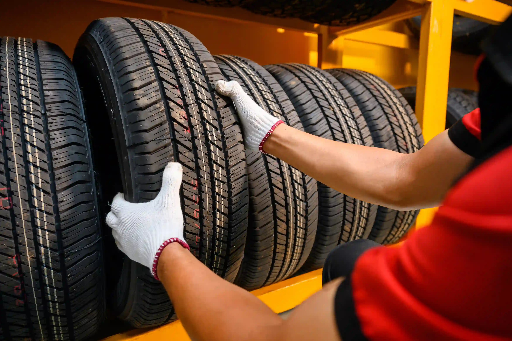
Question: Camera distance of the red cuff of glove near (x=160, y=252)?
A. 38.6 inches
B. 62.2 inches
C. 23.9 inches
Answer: C. 23.9 inches

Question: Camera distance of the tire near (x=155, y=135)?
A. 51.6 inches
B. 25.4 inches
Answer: B. 25.4 inches

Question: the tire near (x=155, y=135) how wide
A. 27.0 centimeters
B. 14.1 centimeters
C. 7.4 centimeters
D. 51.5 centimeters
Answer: A. 27.0 centimeters

